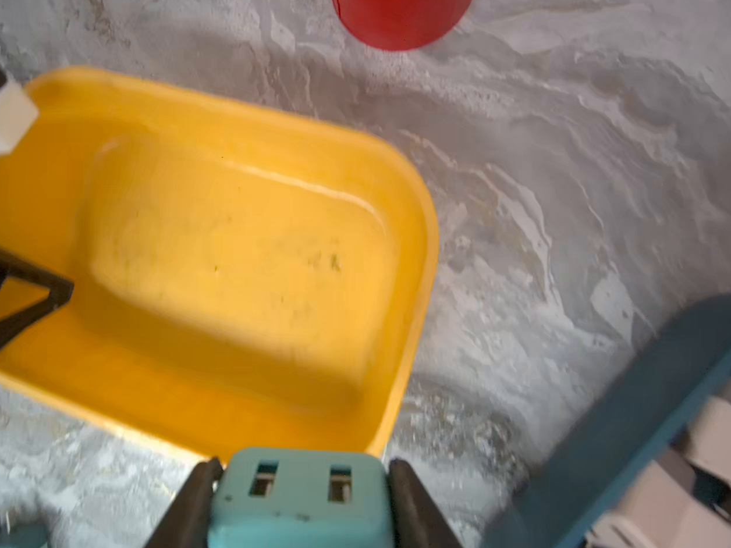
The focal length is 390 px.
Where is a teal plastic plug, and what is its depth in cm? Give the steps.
Pixel: (299, 516)
Edges: (207, 532), (394, 532)
Size in pixels = 394 - 207 = 187 px
Actual size ≈ 3.5 cm
Depth = focal length · actual size / size in pixels = 390 · 3.5 / 187 = 7.3 cm
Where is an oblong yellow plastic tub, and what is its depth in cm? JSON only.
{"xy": [427, 259], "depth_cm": 17.8}
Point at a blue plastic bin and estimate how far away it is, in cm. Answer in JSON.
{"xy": [644, 432], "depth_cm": 17.1}
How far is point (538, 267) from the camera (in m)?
0.228
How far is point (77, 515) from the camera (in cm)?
26.9
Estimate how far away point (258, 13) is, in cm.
26.5
